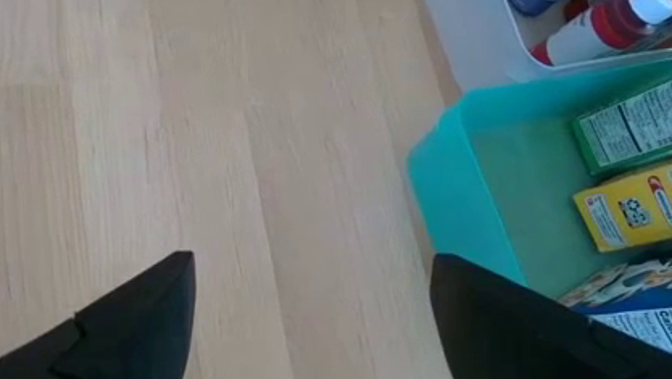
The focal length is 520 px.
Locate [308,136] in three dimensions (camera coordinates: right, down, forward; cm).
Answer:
(-1.7, -3.2, 31.5)

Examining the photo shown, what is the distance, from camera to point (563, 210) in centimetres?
37.7

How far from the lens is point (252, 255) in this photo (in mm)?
280

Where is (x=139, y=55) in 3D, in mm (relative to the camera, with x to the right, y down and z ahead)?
(-112, -76, 285)

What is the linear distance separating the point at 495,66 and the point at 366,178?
106 mm

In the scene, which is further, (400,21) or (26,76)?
(400,21)

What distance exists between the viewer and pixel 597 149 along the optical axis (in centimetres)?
38.5

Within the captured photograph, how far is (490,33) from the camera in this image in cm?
33.3

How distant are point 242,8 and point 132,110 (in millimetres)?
99

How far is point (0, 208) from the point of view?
0.234 m

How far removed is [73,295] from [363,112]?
19.9cm

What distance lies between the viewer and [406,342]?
0.995 ft

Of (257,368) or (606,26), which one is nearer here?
(257,368)

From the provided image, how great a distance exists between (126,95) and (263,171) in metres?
0.087

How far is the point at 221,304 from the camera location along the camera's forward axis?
0.873ft

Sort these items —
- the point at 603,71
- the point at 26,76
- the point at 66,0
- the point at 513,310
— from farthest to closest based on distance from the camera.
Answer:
1. the point at 603,71
2. the point at 66,0
3. the point at 26,76
4. the point at 513,310

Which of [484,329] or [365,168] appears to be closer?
[484,329]

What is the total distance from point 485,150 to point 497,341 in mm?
293

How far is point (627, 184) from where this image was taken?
1.125 feet

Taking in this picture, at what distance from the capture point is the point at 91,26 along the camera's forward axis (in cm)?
27.8

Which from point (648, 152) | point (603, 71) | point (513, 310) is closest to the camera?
point (513, 310)

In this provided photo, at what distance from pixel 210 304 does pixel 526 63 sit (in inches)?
8.79

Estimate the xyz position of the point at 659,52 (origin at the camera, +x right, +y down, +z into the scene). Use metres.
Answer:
(0.199, -0.085, 0.351)
